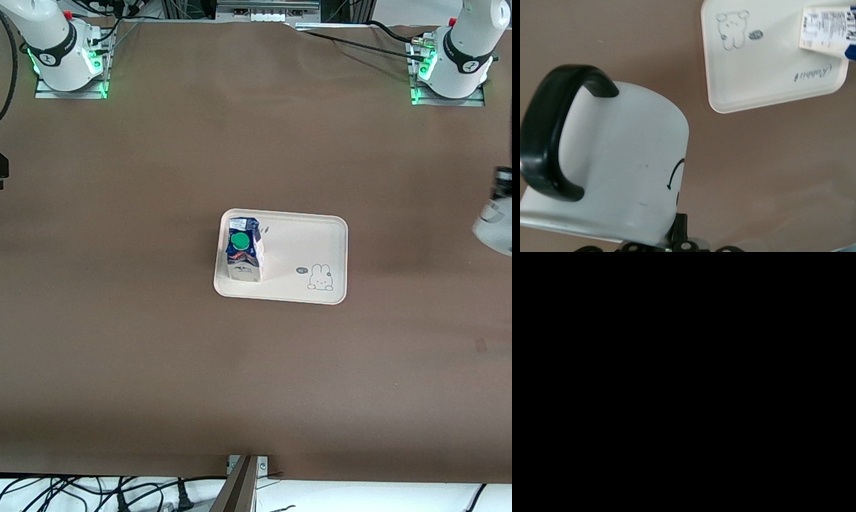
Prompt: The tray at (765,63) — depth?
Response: 19.1 in

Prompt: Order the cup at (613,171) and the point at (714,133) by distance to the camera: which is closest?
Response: the cup at (613,171)

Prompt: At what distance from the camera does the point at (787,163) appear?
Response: 23.8 in

